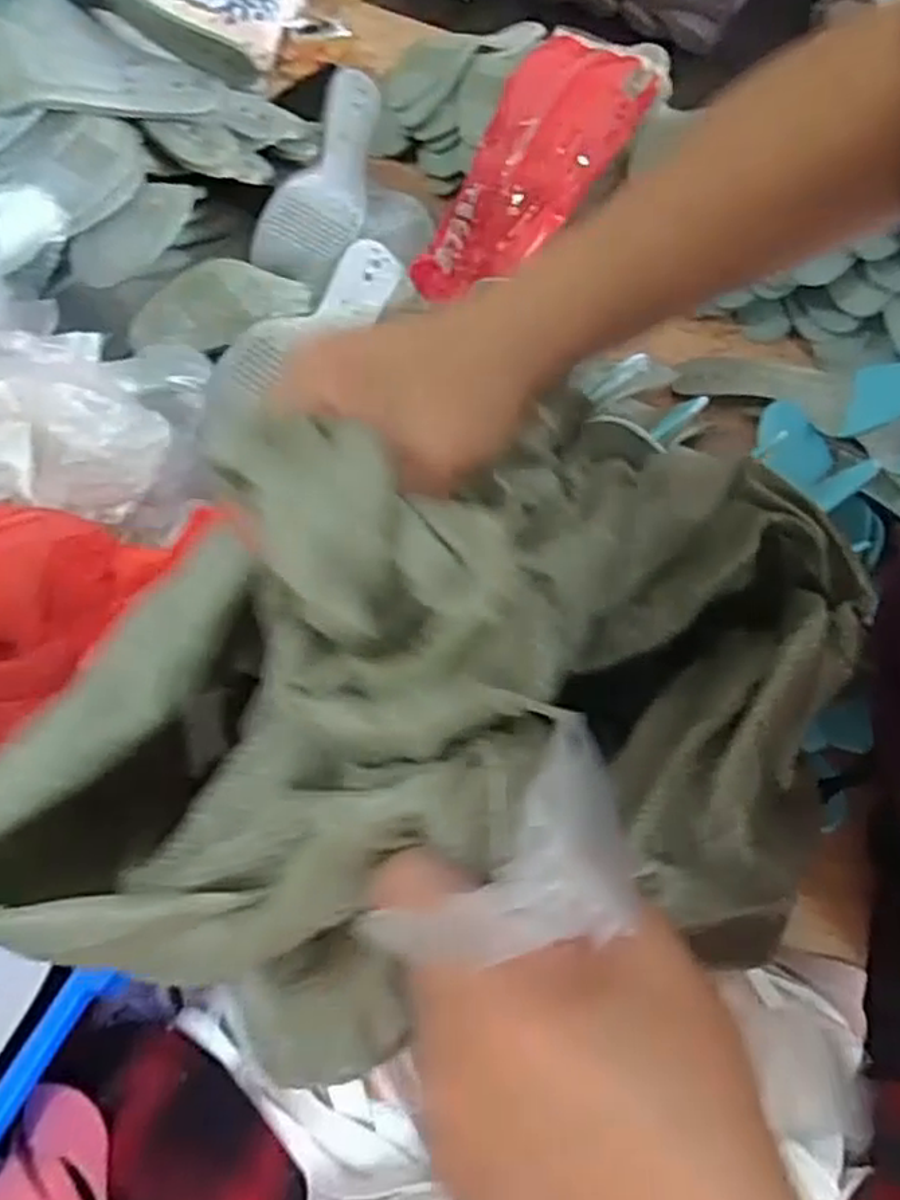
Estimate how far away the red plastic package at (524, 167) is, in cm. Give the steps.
Edges: (600, 42), (435, 304)
True span ≈ 31.4 cm
Span in the image = √((600 - 435)² + (304 - 42)²) = 310 px
Focal length ≈ 870 px
Depth = focal length × true span / span in the image = 870 × 31.4 / 310 = 88.1 cm
